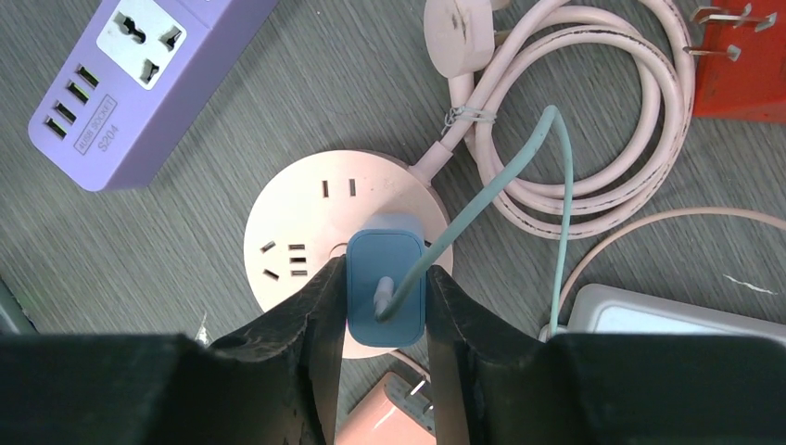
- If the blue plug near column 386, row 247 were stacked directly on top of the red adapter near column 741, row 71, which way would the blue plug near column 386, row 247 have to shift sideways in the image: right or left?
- Right.
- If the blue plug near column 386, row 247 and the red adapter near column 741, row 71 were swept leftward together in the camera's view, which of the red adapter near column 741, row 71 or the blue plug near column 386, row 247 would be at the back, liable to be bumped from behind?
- The red adapter.
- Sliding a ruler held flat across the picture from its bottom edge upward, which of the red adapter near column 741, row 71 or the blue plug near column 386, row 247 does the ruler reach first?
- The blue plug.
